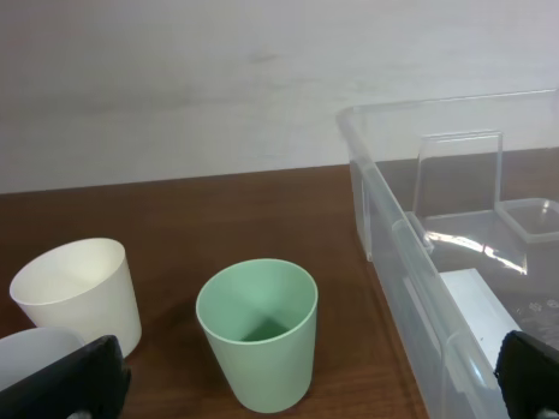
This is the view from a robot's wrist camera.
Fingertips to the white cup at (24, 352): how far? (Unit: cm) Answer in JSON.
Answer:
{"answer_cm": 22.7}
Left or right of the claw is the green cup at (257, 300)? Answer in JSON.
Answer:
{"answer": "left"}
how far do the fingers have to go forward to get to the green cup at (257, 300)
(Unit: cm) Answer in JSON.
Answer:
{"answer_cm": 16.3}
